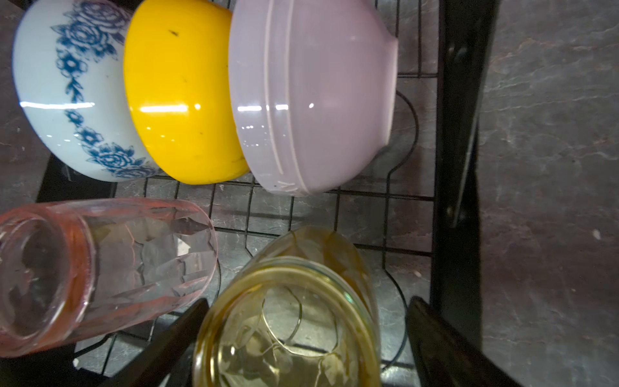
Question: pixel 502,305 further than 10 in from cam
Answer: No

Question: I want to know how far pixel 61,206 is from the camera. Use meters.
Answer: 0.10 m

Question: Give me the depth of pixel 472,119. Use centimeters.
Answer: 11 cm

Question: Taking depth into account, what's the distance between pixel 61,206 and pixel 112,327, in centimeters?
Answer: 6 cm

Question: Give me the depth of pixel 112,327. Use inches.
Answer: 5 in

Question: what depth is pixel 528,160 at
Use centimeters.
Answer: 17 cm

